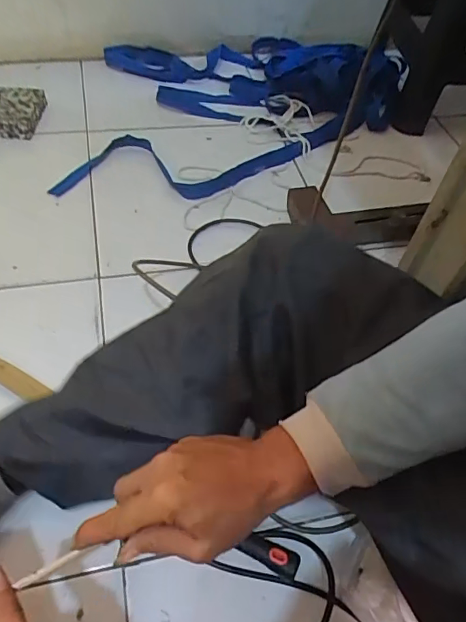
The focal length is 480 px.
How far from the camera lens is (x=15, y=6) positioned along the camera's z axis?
1.10 m

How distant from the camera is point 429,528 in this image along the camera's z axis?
1.258 feet

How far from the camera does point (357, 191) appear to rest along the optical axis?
0.93m

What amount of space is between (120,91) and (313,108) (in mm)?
402

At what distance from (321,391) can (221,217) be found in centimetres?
47.6

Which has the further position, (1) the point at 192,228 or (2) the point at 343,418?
(1) the point at 192,228

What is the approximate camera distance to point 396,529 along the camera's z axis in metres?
0.40

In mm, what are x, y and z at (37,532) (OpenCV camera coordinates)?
(-207, 235, 503)

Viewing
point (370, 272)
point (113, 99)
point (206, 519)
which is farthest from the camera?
point (113, 99)

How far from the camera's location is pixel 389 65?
3.592 ft

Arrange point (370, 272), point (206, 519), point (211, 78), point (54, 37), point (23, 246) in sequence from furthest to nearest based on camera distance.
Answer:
point (54, 37) > point (211, 78) > point (23, 246) > point (370, 272) > point (206, 519)

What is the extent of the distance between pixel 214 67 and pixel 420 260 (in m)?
0.77

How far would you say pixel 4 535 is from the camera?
1.621ft

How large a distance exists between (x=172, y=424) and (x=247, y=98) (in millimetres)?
807

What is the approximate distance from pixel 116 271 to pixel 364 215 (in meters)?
0.43

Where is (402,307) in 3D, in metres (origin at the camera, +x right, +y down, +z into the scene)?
(0.150, -0.003, 0.422)

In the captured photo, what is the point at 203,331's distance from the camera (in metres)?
0.44

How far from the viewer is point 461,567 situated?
360 mm

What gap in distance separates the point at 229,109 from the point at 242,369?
2.446ft

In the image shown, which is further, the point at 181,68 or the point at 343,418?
the point at 181,68

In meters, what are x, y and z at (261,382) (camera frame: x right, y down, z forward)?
(0.026, 0.065, 0.431)

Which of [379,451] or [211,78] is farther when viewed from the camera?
[211,78]

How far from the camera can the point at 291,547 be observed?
0.51 meters
